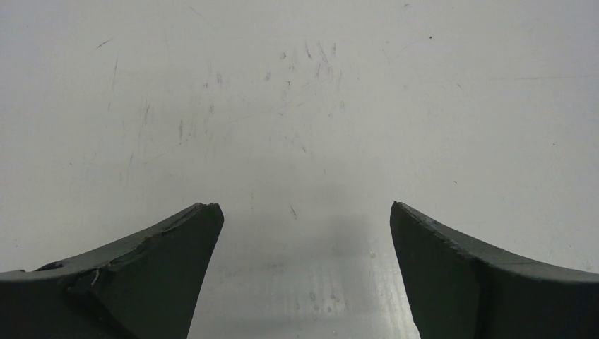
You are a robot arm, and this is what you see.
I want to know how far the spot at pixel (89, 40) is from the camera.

25.0 cm

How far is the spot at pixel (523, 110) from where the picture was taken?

23.0 cm

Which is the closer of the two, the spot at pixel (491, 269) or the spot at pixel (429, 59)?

The spot at pixel (491, 269)

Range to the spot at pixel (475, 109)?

23.0 cm

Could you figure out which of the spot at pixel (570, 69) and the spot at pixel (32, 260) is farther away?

The spot at pixel (570, 69)

